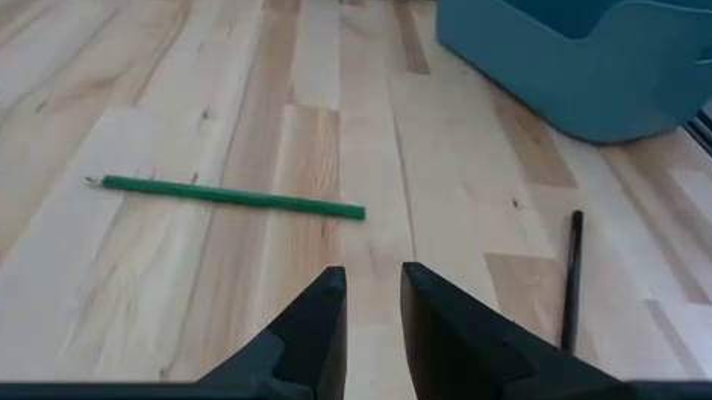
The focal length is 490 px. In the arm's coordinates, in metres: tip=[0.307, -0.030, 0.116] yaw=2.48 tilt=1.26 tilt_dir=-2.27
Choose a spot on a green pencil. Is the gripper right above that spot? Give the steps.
Green pencil: at (234, 196)
Where the gripper would land: below the picture
Gap right in the picture ≈ -0.054 m
Gap up in the picture ≈ 0.169 m
Picture right, in the arm's axes = (cos(yaw), sin(yaw)) = (cos(2.48), sin(2.48)) = (-0.789, 0.614)
Picture up, in the arm's axes = (-sin(yaw), cos(yaw)) = (-0.614, -0.789)
Move = gap right × picture right + gap up × picture up = -0.054 × (-0.789, 0.614) + 0.169 × (-0.614, -0.789) = (-0.061, -0.166) m
Goal = tip + move = (0.307, -0.030) + (-0.061, -0.166) = (0.246, -0.196) m
Length of the move = √((-0.061)² + (-0.166)²) = 0.177 m
Lined up (within 0.02 m)? 0.177 ≥ 0.02, so no
